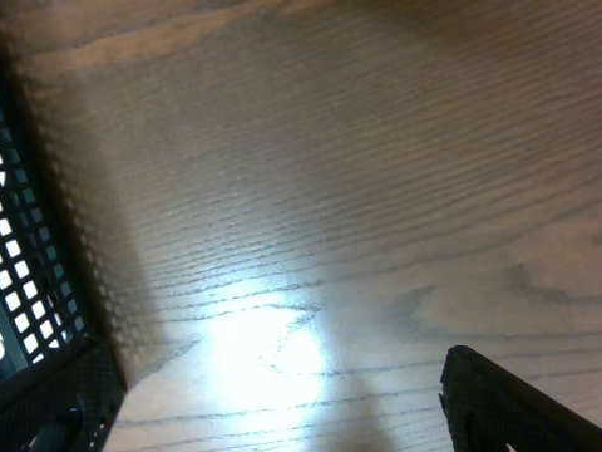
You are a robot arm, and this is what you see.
The camera's distance to the basket near (x=39, y=271) comes out to 0.22 m.
The photo places the spot at (x=503, y=160) at a depth of 0.25 m.
The camera's distance to the spot at (x=227, y=67) comes out to 0.23 m.
The spot at (x=85, y=268) sits 0.26 m from the camera.
Comparing how far the spot at (x=277, y=403) and the spot at (x=371, y=195) are from the camera, the farther is the spot at (x=277, y=403).
Of the spot at (x=267, y=423) and the spot at (x=122, y=171), the lower depth value goes to the spot at (x=122, y=171).
A straight line from the spot at (x=277, y=403) to the basket near (x=39, y=271) would be 0.18 m long.
